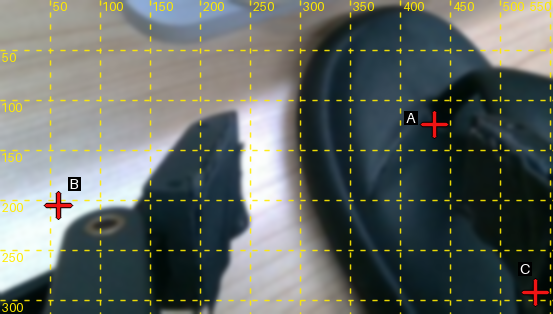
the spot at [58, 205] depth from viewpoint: 150 millimeters
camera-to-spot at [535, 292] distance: 76 millimeters
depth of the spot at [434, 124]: 178 millimeters
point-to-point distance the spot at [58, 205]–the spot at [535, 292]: 141 millimeters
